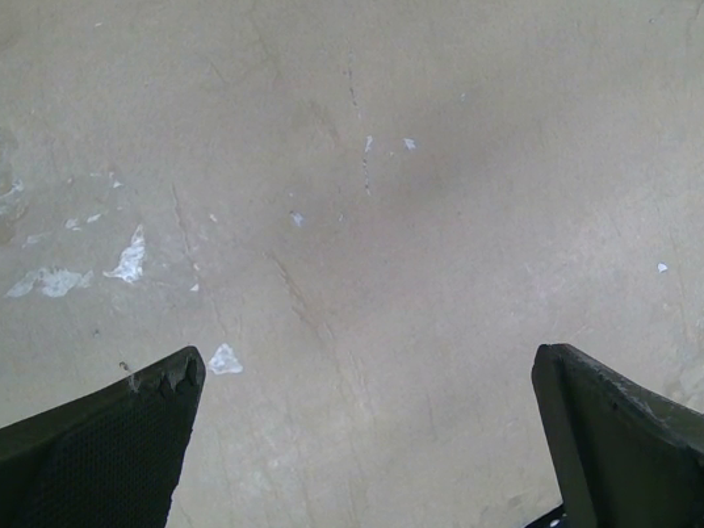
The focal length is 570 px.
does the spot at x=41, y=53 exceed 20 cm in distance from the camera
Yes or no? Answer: yes
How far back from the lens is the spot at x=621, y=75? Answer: 29.9 cm
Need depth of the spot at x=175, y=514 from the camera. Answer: 31.7 cm
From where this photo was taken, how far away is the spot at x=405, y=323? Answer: 31.0 cm
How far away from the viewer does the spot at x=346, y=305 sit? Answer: 30.8 cm
